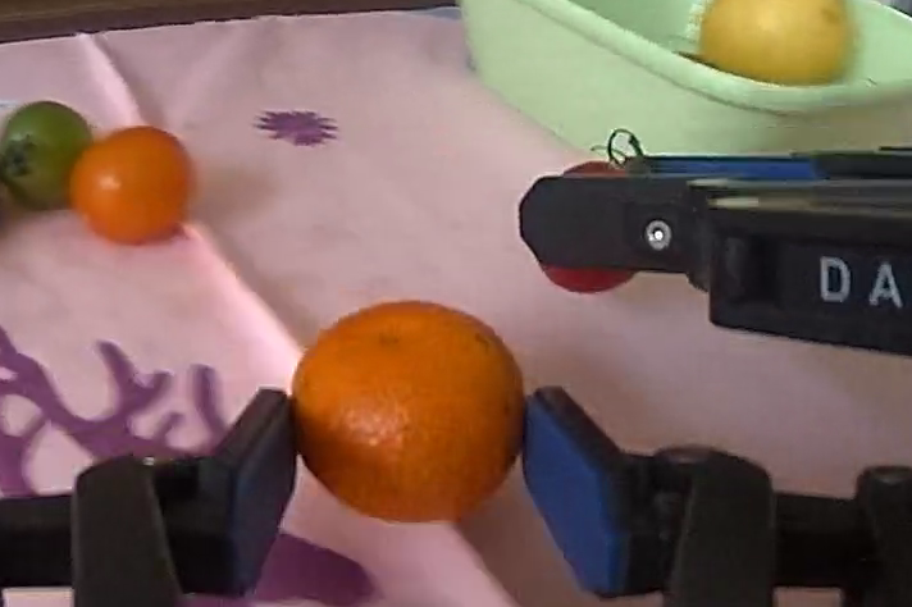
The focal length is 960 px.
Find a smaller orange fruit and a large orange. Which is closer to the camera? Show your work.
Smaller orange fruit: at (132, 183), depth ≈ 22.7 cm
Large orange: at (410, 397), depth ≈ 14.3 cm
Comparison: 14.3 < 22.7
Closer: large orange
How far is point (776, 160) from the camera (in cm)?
19.7
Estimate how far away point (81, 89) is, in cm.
31.3
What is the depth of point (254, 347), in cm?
21.0
